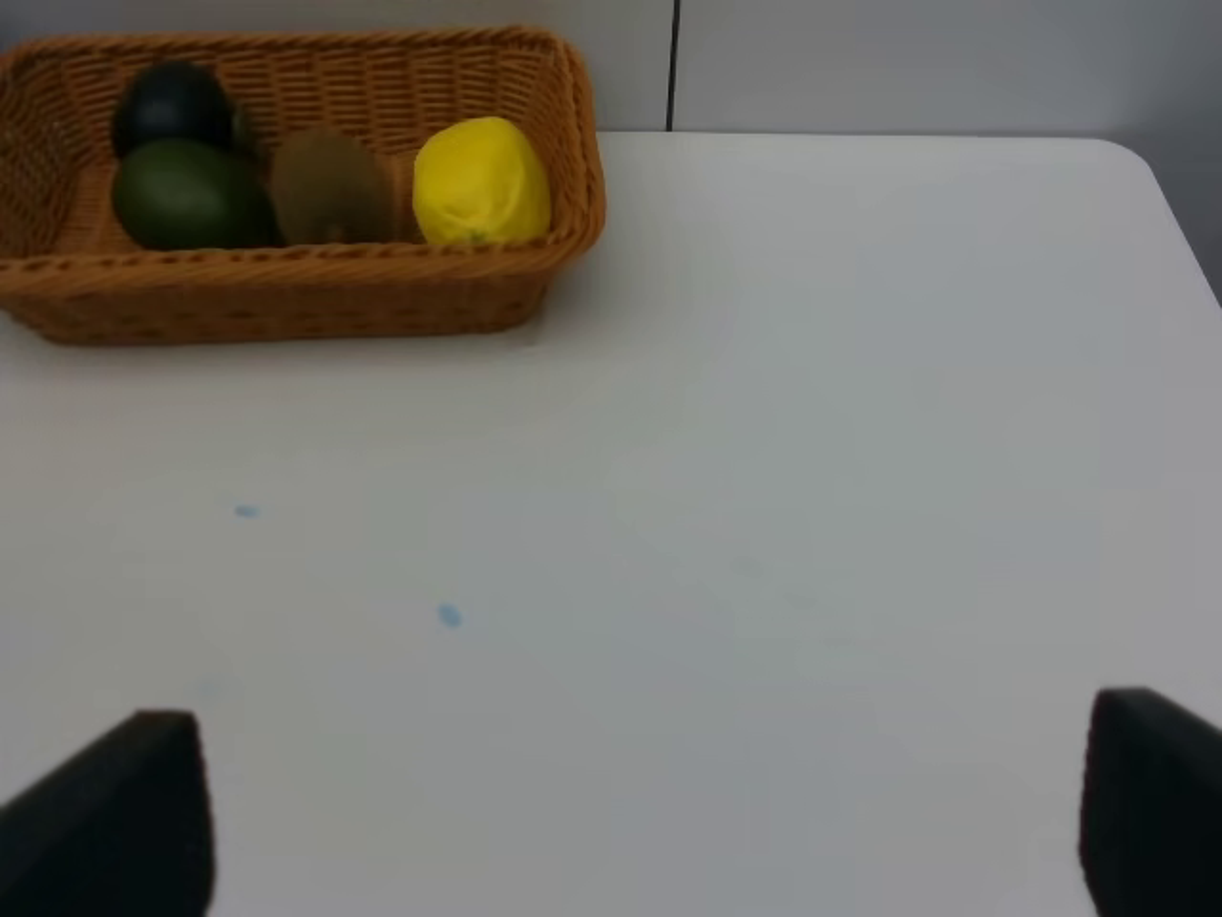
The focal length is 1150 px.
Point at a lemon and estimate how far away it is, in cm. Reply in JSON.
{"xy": [482, 176], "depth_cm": 46.5}
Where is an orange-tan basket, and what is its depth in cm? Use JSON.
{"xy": [79, 281], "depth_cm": 41.9}
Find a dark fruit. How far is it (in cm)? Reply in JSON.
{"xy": [176, 100], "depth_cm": 49.8}
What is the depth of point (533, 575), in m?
0.413
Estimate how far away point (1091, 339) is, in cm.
50.1
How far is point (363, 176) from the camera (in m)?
0.487
